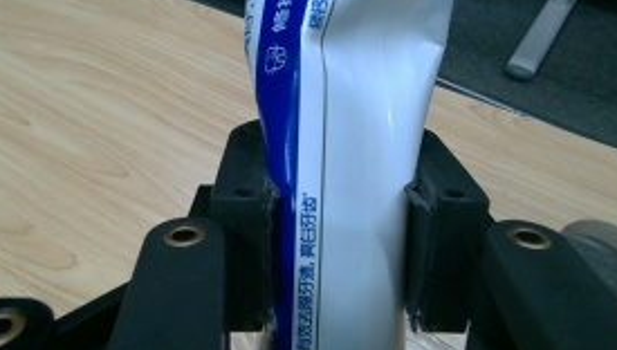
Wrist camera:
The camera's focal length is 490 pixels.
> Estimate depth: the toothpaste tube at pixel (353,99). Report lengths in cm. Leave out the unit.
8.2
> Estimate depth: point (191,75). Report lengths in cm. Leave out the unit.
37.1
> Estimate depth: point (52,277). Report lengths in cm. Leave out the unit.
27.6
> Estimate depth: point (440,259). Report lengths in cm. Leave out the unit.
8.1
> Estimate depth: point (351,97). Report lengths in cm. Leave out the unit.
8.2
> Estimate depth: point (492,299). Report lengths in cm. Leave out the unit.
7.3
